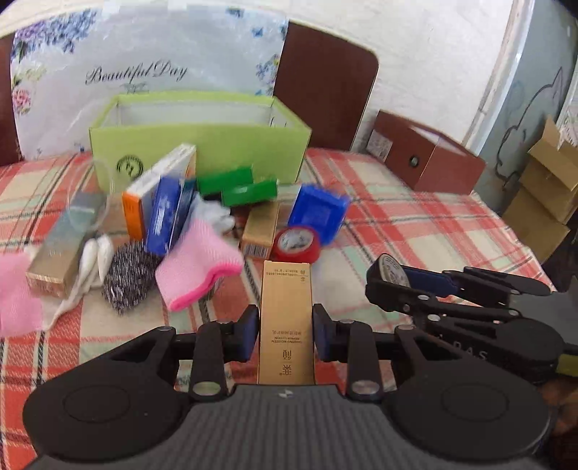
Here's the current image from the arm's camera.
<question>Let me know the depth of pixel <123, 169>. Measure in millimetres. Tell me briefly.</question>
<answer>272 millimeters or so.</answer>
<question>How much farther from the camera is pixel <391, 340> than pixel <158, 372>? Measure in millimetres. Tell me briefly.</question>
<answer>Roughly 28 millimeters farther from the camera.</answer>
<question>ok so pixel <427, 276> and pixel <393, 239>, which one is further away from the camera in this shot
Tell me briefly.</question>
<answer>Pixel <393, 239> is deeper.</answer>
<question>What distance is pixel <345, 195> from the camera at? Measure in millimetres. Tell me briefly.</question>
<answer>414 millimeters or so.</answer>
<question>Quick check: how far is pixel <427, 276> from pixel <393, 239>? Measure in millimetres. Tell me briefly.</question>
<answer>Estimated: 184 millimeters.</answer>
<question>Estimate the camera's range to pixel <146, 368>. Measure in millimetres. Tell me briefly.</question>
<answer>It's 64 millimeters away.</answer>
